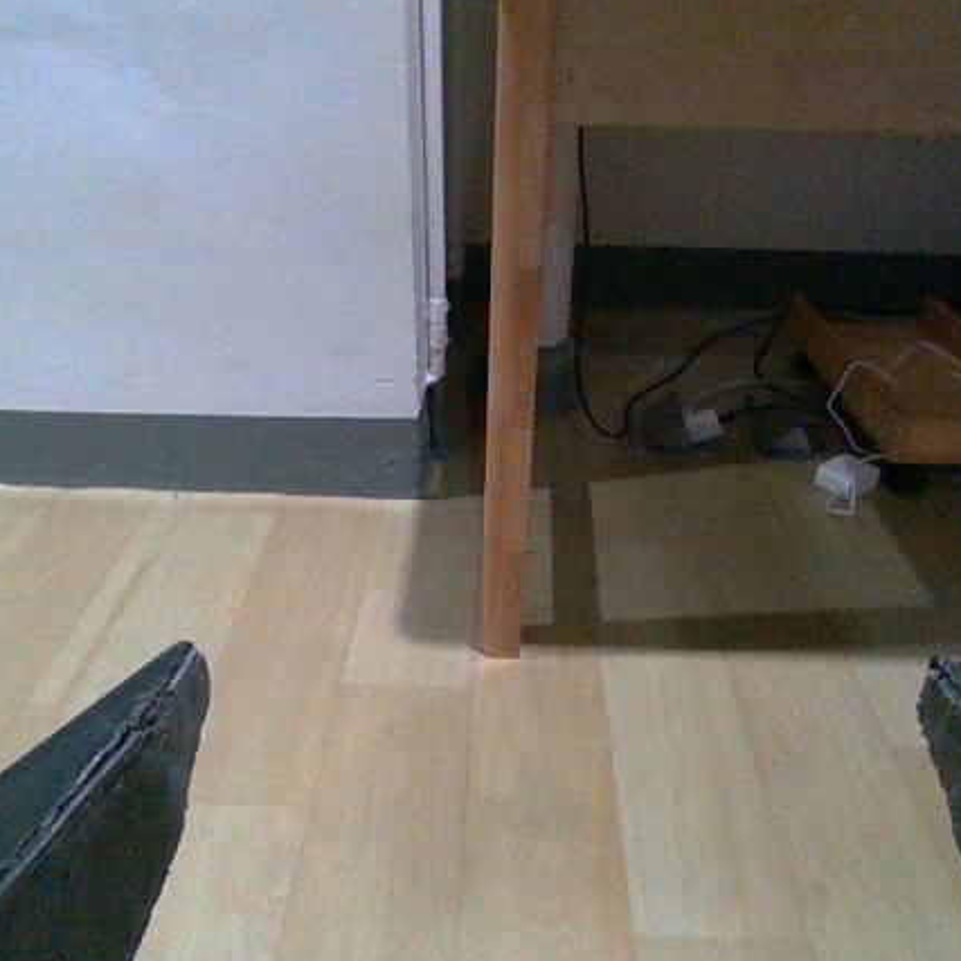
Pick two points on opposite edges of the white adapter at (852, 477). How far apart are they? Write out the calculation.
Physical span ≈ 7.8 cm
Edge pixels: (815, 477), (878, 477)
Apparent span = 878 − 815 = 63 px
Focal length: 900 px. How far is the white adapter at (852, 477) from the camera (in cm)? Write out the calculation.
Distance = focal length × physical span / apparent span = 900 × 7.8 / 63 = 111.4 cm
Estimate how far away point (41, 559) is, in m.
1.008
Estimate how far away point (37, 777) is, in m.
0.076
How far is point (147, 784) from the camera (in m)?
0.085
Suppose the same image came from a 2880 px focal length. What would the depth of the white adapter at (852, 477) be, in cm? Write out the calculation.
Distance = focal length × physical span / apparent span = 2880 × 7.8 / 63 = 356.6 cm
